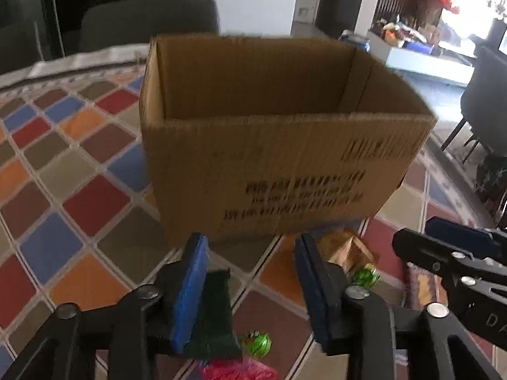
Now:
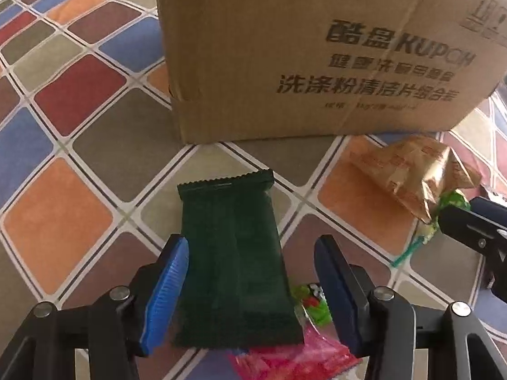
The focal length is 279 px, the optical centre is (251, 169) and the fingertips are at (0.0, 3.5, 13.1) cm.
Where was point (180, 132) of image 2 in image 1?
[168, 239]
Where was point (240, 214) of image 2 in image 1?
[207, 293]
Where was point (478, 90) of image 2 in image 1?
[382, 188]
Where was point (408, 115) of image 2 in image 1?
[327, 215]
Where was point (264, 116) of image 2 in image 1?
[221, 230]
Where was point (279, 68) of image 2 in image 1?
[222, 208]
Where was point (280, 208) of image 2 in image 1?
[233, 289]
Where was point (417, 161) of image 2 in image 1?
[325, 252]
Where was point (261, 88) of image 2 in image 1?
[214, 218]
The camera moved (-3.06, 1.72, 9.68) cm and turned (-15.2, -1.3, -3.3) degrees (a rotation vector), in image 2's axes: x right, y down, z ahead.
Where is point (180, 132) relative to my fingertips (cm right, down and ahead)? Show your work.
In image 1: (168, 239)
Lens distortion: too large to triangulate
Estimated depth ≈ 15.5 cm
Right of the camera = (x − centre x) × depth ÷ focal length = (180 − 251) × 15.5 ÷ 279 = -3.9 cm
Down from the camera = (y − centre y) × depth ÷ focal length = (132 − 169) × 15.5 ÷ 279 = -2.1 cm
From the fingertips = (right, down, depth) − fingertips = (-3.9, -2.1, 15.5) − (0.0, 3.5, 13.1) = (-3.9, -5.6, 2.4) cm
Between the fingers? no
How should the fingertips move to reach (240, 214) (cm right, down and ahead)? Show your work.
In image 1: (207, 293)
Lens distortion: too large to triangulate
Estimated depth ≈ 14.0 cm
Right of the camera = (x − centre x) × depth ÷ focal length = (240 − 251) × 14.0 ÷ 279 = -0.6 cm
Down from the camera = (y − centre y) × depth ÷ focal length = (214 − 169) × 14.0 ÷ 279 = 2.3 cm
From the fingertips = (right, down, depth) − fingertips = (-0.6, 2.3, 14.0) − (0.0, 3.5, 13.1) = (-0.6, -1.2, 0.9) cm
Between the fingers? maybe
